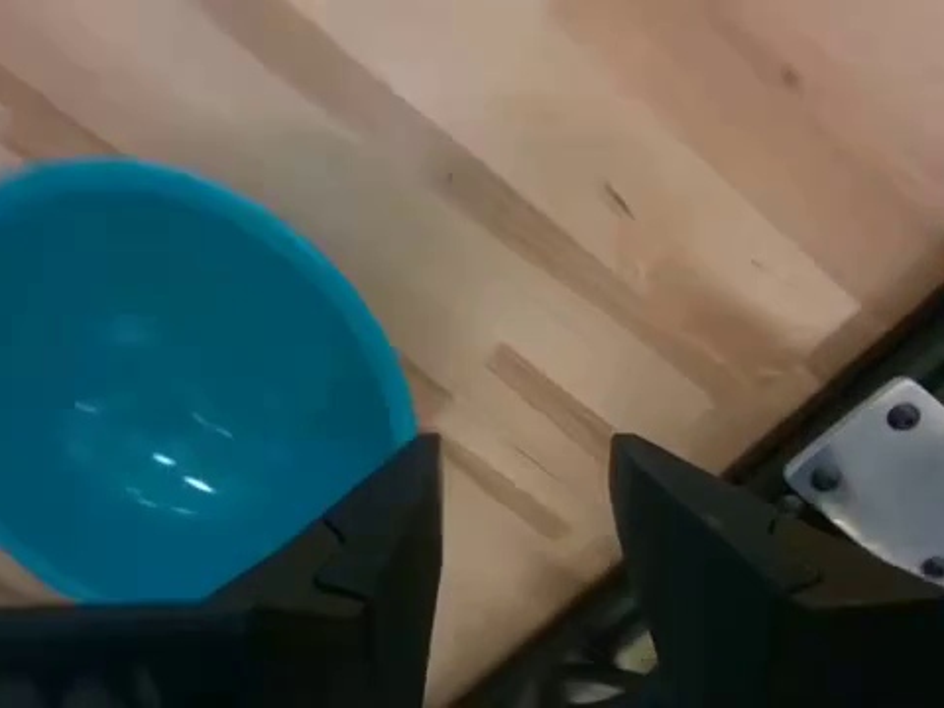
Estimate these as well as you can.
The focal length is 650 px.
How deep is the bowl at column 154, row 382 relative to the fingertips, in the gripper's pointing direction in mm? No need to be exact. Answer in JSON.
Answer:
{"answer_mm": 120}
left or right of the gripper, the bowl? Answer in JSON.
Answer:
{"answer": "left"}
